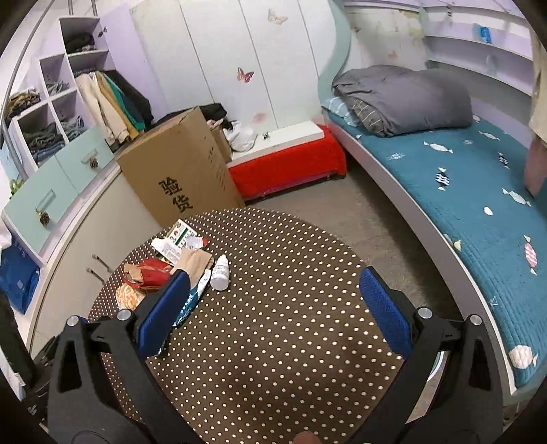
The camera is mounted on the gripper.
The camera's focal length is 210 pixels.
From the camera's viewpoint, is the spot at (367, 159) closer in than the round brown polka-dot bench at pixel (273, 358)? No
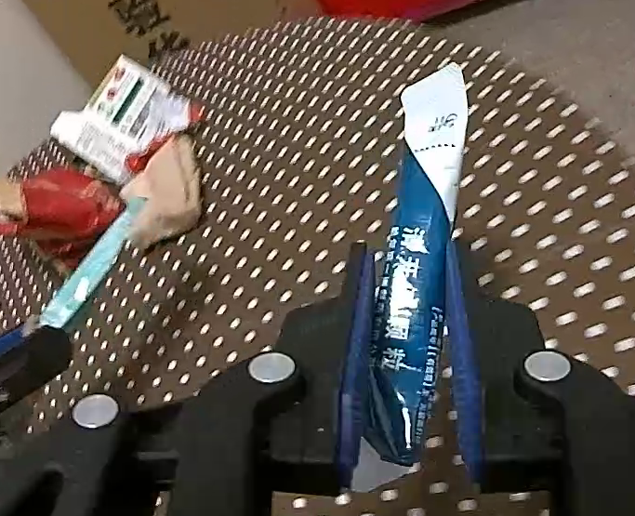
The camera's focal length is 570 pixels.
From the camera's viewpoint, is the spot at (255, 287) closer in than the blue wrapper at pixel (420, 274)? No
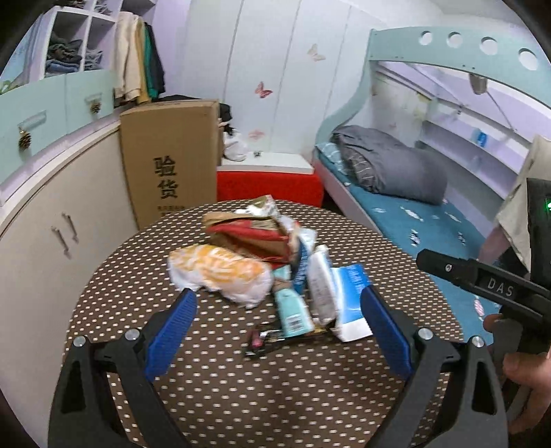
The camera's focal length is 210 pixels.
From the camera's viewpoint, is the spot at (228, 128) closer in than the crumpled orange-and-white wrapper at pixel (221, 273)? No
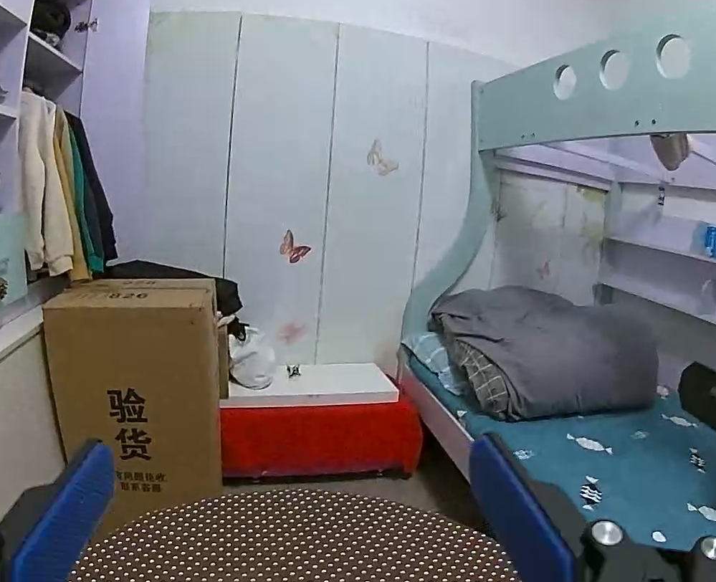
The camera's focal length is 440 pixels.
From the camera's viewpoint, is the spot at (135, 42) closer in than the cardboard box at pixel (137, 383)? No
